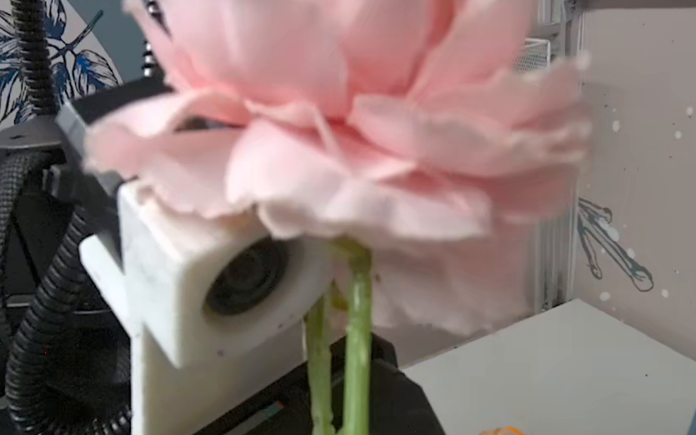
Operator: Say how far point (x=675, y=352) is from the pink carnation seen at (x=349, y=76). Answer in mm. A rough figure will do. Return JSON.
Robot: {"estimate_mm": 774}
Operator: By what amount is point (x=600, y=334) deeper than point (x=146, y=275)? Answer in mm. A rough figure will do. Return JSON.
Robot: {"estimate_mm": 671}
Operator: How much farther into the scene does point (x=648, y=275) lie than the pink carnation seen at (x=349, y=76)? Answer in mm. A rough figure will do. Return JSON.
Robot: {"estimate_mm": 676}
